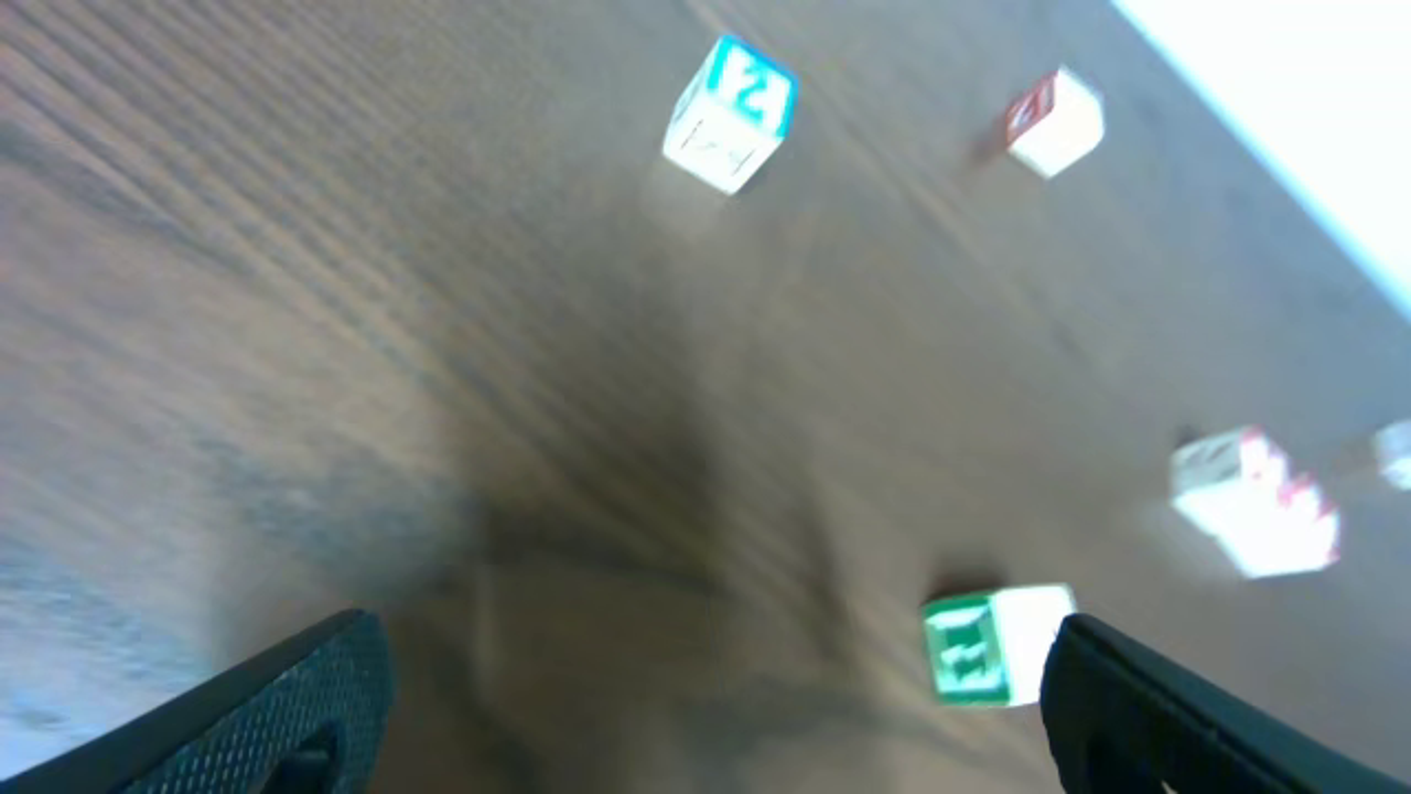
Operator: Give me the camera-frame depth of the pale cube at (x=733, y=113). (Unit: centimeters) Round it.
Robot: 22 centimeters
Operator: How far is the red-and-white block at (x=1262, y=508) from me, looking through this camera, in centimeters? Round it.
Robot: 30 centimeters
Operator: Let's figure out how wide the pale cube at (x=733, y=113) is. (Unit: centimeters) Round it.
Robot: 3 centimeters
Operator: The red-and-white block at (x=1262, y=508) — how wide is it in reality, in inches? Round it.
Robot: 2 inches
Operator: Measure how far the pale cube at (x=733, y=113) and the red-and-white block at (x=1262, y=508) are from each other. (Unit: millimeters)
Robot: 271 millimeters
